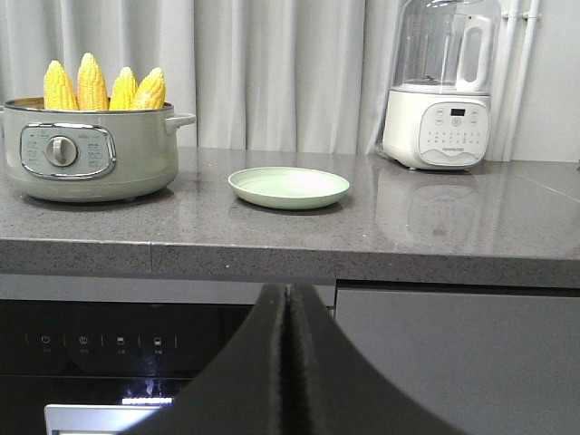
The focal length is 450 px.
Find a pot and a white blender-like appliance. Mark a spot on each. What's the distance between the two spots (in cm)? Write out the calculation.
Pot: at (69, 156), depth ~ 58.8 cm
White blender-like appliance: at (438, 118), depth ~ 92.9 cm
Gap in the image plane ~ 60.2 cm
Depth gap = 92.9 - 58.8 = 34.1 cm
Total distance = sqrt(gap in the image plane**2 + depth gap**2) = sqrt(60.2**2 + 34.1**2) = 69.2 cm
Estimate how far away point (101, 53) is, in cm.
108.0
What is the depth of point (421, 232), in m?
0.62
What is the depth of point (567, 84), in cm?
113.1
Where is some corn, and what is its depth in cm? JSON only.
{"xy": [59, 97], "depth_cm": 71.4}
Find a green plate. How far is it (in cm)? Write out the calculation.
Pixel: (285, 188)
Edge pixels: (233, 188), (348, 188)
Apparent size = 348 - 233 = 115 px
Physical size ~ 18.0 cm
Depth = focal length * physical size / apparent size = 450 * 18.0 / 115 = 70.4 cm
